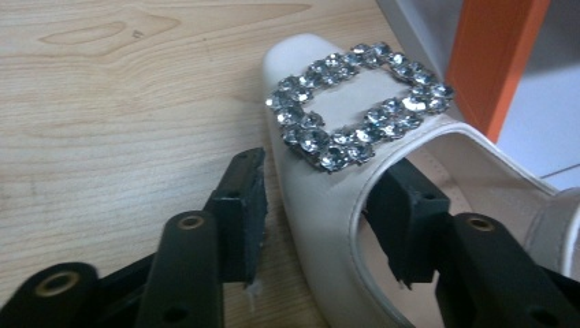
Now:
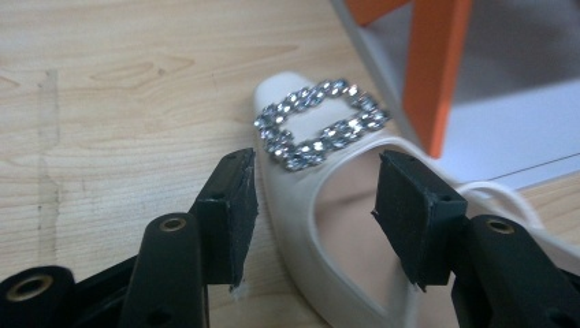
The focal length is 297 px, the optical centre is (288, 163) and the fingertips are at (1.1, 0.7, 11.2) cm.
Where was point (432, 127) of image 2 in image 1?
[494, 105]
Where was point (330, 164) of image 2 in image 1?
[380, 160]
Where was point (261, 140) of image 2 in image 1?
[278, 125]
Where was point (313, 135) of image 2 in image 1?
[353, 120]
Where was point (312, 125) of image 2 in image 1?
[348, 105]
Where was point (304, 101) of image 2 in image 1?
[334, 73]
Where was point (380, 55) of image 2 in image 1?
[415, 16]
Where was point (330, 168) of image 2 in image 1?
[381, 165]
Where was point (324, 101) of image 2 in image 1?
[361, 73]
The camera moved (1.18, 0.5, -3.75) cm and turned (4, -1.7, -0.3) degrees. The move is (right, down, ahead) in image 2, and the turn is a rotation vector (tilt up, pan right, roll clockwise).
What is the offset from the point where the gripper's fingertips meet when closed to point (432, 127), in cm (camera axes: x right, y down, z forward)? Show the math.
Same point in image 1: (494, 105)
Lens distortion: small
Corrected for the turn = (494, 105) rotated by (-4, 1.7, 0.3) degrees = (505, 126)
Shift in x = 505 − 432 = 73 px
Pixels from centre = 505 − 288 = 217 px
Depth = (focal length × move right − pixels from centre × move ahead) / shift = (297 × 1.18 − 217 × (-3.75)) / 73 = (350.46 − (-813.75)) / 73 = 1164.21 / 73 = 15.9 cm
Right of the camera = (x − centre x) × depth / focal length = (432 − 288) × 15.9 / 297 = 7.7 cm
Down from the camera = (y − centre y) × depth / focal length = (127 − 163) × 15.9 / 297 = -1.9 cm
From the fingertips = (right, down, depth) − fingertips = (7.7, -1.9, 15.9) − (1.1, 0.7, 11.2) = (6.6, -2.6, 4.7) cm
Between the fingers? no
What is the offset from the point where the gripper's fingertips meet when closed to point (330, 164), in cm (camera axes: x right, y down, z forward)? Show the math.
Same point in image 1: (380, 160)
Lens distortion: small
Corrected for the turn = (380, 160) rotated by (-4, 1.7, 0.3) degrees = (390, 181)
Shift in x = 390 − 330 = 60 px
Pixels from centre = 390 − 288 = 102 px
Depth = (focal length × move right − pixels from centre × move ahead) / shift = (297 × 1.18 − 102 × (-3.75)) / 60 = (350.46 − (-382.5)) / 60 = 732.96 / 60 = 12.2 cm
Right of the camera = (x − centre x) × depth / focal length = (330 − 288) × 12.2 / 297 = 1.7 cm
Down from the camera = (y − centre y) × depth / focal length = (164 − 163) × 12.2 / 297 = 0.0 cm
From the fingertips = (right, down, depth) − fingertips = (1.7, 0.0, 12.2) − (1.1, 0.7, 11.2) = (0.6, -0.7, 1.0) cm
Between the fingers? maybe
